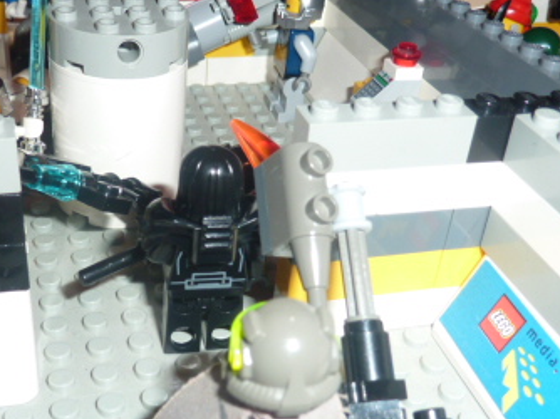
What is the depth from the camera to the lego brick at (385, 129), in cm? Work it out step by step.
Edge pixels: (293, 138), (474, 129)
Physical size across the line of sight ~ 3.3 cm
Size in the image = sqrt((474 - 293)**2 + (138 - 129)**2) = 181 px
Focal length ~ 770 px
Distance = focal length * physical size / size in the image = 770 * 3.3 / 181 = 14.0 cm
